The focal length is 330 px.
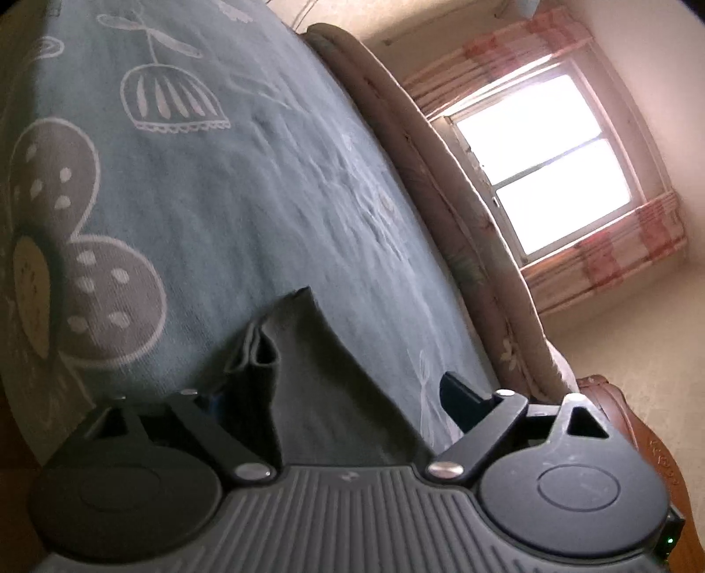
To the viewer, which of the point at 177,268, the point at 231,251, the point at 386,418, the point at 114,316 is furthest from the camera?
the point at 386,418

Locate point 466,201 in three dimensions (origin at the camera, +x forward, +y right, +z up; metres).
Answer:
(0.965, 0.371, 0.308)

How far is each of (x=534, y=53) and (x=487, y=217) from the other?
208.2 cm

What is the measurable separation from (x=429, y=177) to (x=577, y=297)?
200.0cm

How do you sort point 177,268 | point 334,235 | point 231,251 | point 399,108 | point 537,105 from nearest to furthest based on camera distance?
point 177,268
point 231,251
point 334,235
point 399,108
point 537,105

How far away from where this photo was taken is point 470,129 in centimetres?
226.7

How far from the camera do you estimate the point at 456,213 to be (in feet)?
3.23

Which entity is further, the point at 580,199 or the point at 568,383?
the point at 580,199

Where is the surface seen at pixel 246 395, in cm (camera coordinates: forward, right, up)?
(12.5, -4.2, -3.9)

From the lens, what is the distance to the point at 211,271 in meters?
0.15

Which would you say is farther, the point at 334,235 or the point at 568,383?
the point at 568,383

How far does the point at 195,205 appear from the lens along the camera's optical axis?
161 millimetres

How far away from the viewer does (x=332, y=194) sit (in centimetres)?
35.3

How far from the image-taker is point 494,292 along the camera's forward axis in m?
1.01

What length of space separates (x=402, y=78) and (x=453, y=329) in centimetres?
226.5

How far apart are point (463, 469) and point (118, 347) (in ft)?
0.38

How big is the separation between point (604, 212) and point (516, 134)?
1.02 m

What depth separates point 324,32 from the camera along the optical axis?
937 mm

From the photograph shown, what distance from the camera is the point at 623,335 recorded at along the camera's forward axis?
70.79 inches

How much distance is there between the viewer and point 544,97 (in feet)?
6.55

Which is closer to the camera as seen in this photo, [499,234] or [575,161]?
[499,234]

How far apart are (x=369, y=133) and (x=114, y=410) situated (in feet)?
3.01

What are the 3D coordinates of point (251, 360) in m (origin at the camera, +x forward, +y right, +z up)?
(0.133, -0.041, -0.026)
